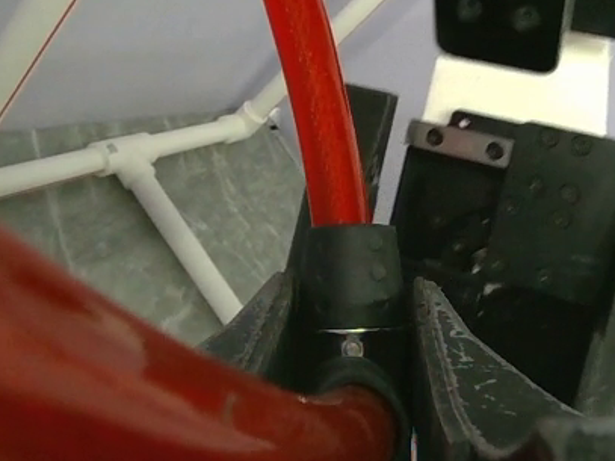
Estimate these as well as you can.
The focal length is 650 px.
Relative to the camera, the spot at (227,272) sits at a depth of 0.707 m.
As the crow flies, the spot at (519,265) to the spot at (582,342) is 0.029 m.
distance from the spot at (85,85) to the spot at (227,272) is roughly 0.231 m
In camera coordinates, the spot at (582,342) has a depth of 0.186 m.
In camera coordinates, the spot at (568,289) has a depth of 0.185 m.
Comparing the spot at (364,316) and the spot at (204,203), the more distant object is the spot at (204,203).
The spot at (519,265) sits 0.192 m from the camera.
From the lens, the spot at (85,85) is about 0.643 m away.
